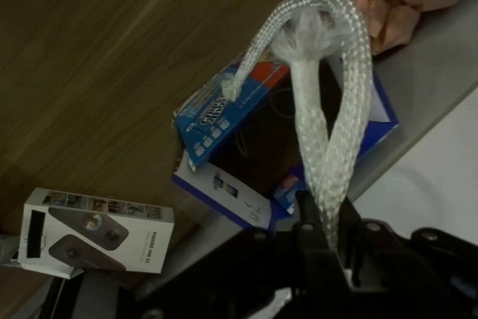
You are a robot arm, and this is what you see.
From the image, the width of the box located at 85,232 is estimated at 13 cm.
